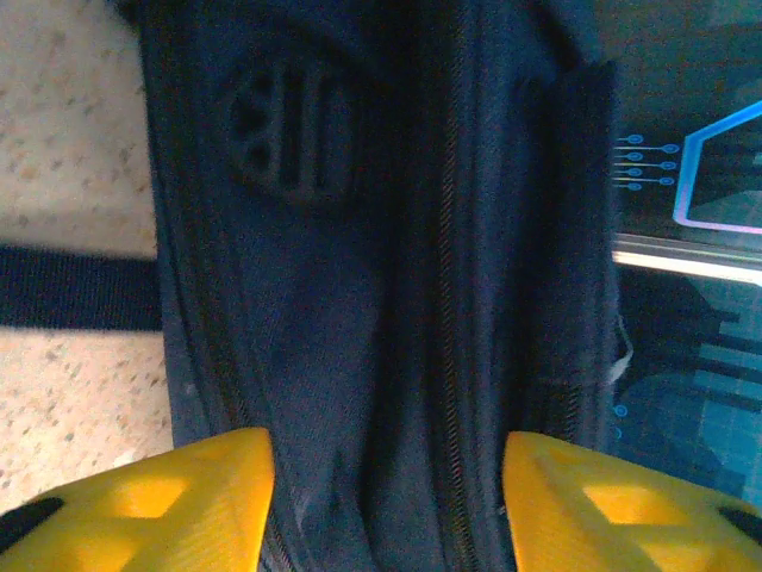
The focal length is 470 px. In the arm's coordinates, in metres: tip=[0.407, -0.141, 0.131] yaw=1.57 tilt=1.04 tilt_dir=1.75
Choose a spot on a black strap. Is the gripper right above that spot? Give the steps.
Black strap: pixel (72, 286)
Spot straight below the gripper: (85, 331)
Error right in the image ≈ -0.001 m
Error up in the image ≈ 0.016 m
Image right, in the arm's axes = (cos(yaw), sin(yaw)) = (cos(1.57), sin(1.57)) = (0.001, 1.000)
Image up, in the arm's axes = (-sin(yaw), cos(yaw)) = (-1.000, 0.001)
Move = error right · image right + error up · image up = -0.001 · (0.001, 1.000) + 0.016 · (-1.000, 0.001) = (-0.016, -0.001) m
New position = tip + move = (0.407, -0.141) + (-0.016, -0.001) = (0.391, -0.142) m
Distance to move = √((-0.016)² + (-0.001)²) = 0.016 m
Lined up (within 0.02 m)? 0.016 < 0.02, so yes
